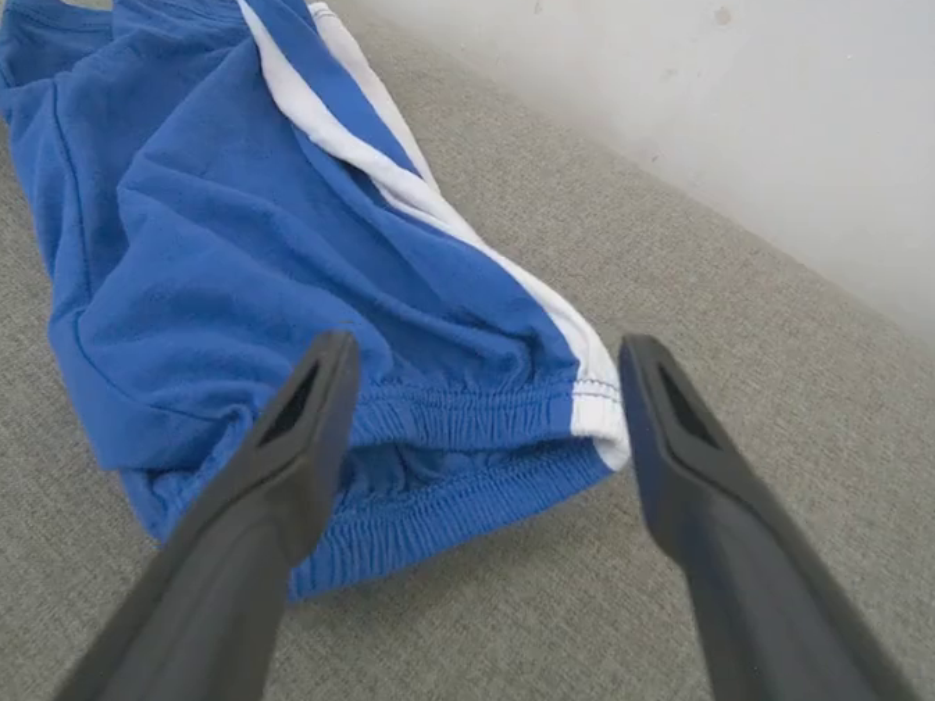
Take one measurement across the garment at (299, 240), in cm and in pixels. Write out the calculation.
Real size ≈ 13.5 cm
Edge pixels: (50, 343), (435, 185)
Size in pixels = √((435 - 50)² + (343 - 185)²) = 416 px
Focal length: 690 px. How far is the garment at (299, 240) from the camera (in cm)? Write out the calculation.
Distance = focal length · real size / size in pixels = 690 · 13.5 / 416 = 22.4 cm
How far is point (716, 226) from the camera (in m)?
0.345
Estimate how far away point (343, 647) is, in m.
0.180
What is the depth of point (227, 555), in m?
0.070
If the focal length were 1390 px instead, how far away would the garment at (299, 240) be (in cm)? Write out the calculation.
Distance = focal length · real size / size in pixels = 1390 · 13.5 / 416 = 45.1 cm
